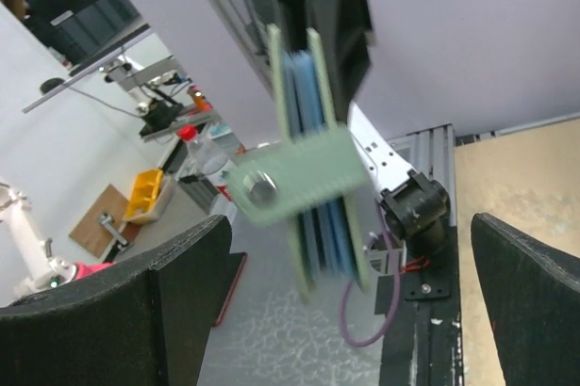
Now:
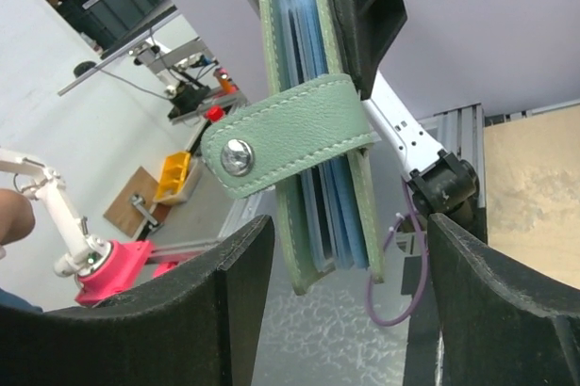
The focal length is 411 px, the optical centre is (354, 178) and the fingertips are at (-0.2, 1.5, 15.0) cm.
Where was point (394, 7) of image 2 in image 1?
[361, 55]
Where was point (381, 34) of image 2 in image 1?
[352, 77]
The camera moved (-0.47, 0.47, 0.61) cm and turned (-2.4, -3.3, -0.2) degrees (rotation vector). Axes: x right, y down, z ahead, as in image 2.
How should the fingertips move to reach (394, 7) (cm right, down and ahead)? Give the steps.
Same point in image 1: (361, 55)
Lens distortion: too large to triangulate
Estimated depth ≈ 21.5 cm
Right of the camera = (x - centre x) · depth / focal length = (394 - 354) · 21.5 / 411 = 2.1 cm
Down from the camera = (y - centre y) · depth / focal length = (7 - 178) · 21.5 / 411 = -8.9 cm
Offset = (right, down, depth) - fingertips = (2.1, -8.9, 21.5) - (-0.2, 1.5, 15.0) = (2.3, -10.4, 6.5) cm
Would closing now pinch that exact spot? no
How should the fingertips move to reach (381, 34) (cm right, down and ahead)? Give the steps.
Same point in image 1: (352, 77)
Lens distortion: too large to triangulate
Estimated depth ≈ 20.5 cm
Right of the camera = (x - centre x) · depth / focal length = (381 - 354) · 20.5 / 411 = 1.3 cm
Down from the camera = (y - centre y) · depth / focal length = (34 - 178) · 20.5 / 411 = -7.2 cm
Offset = (right, down, depth) - fingertips = (1.3, -7.2, 20.5) - (-0.2, 1.5, 15.0) = (1.5, -8.7, 5.5) cm
Would closing now pinch that exact spot? no
